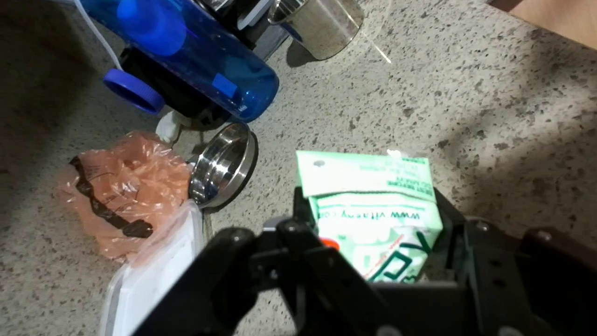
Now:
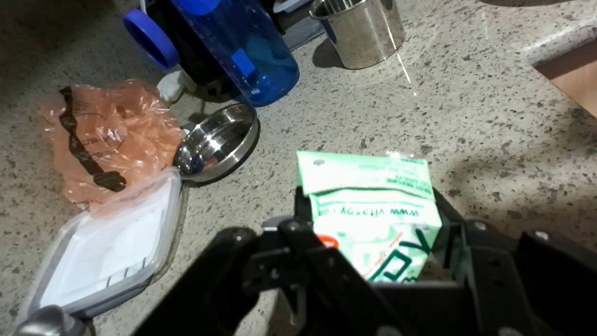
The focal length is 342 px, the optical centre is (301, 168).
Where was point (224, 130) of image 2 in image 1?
[225, 153]
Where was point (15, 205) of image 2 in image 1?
[62, 276]
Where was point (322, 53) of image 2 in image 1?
[293, 54]
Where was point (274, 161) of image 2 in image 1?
[278, 166]
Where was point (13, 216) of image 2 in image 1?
[63, 286]
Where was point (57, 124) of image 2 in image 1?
[75, 193]
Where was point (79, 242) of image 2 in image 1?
[128, 293]
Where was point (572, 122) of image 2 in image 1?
[532, 45]
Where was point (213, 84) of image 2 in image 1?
[204, 113]
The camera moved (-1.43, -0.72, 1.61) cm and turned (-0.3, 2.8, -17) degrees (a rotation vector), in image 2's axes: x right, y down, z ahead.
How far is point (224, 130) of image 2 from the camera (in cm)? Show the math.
In image 1: (225, 153)
Lens distortion: small
Without the rotation = (225, 153) rotated by (0.3, -2.8, 17) degrees = (216, 127)
Parallax in x = 216 - 224 = -8 px, too small to triangulate
Depth: about 47.0 cm
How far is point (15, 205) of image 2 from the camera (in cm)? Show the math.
In image 1: (62, 276)
Lens distortion: small
Without the rotation = (62, 276) rotated by (0.3, -2.8, 17) degrees = (15, 198)
Parallax in y = 198 - 205 = -7 px, too small to triangulate
Depth: about 46.2 cm
